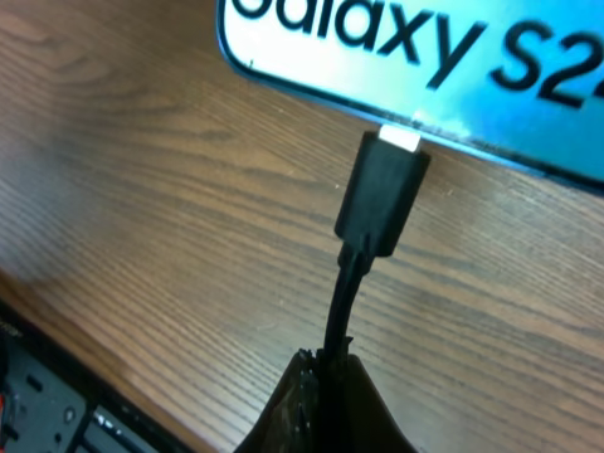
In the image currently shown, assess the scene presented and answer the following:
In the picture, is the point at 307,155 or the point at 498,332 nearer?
the point at 498,332

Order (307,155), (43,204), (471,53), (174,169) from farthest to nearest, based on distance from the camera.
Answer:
(43,204)
(174,169)
(307,155)
(471,53)

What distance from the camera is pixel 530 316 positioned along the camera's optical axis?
0.22m

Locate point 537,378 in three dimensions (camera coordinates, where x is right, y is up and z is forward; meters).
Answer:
(0.132, -0.085, 0.218)

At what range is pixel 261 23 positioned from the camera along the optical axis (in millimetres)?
68

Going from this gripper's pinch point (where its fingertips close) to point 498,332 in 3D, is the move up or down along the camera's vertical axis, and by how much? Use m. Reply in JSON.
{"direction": "down", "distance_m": 0.027}

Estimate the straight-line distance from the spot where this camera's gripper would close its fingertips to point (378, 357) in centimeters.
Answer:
16.4

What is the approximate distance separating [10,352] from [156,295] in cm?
11.2

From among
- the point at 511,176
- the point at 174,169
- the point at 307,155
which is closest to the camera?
the point at 511,176

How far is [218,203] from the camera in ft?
0.94

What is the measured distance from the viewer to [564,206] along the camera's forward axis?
215 millimetres

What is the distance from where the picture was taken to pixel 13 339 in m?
0.31

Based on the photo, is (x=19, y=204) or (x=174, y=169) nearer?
(x=174, y=169)

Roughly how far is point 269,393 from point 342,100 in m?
0.24

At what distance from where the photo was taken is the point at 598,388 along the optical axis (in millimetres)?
208

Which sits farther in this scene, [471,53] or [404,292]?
[404,292]

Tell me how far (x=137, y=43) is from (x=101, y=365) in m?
0.24

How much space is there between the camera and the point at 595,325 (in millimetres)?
209

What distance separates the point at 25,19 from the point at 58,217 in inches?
6.53

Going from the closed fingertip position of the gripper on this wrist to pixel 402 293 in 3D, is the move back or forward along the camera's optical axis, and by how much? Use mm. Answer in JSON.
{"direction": "forward", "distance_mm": 149}

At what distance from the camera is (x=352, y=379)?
7.7 cm

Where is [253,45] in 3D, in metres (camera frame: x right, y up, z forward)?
(-0.008, 0.031, 0.071)

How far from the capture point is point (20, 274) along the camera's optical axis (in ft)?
1.13

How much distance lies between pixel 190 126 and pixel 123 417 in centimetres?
20.7

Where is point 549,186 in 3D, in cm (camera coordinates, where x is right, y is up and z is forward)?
(13.9, 2.2, 21.8)

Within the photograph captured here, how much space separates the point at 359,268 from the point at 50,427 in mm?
308

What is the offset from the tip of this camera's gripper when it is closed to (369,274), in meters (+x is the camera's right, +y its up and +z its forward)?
(0.034, 0.005, 0.156)
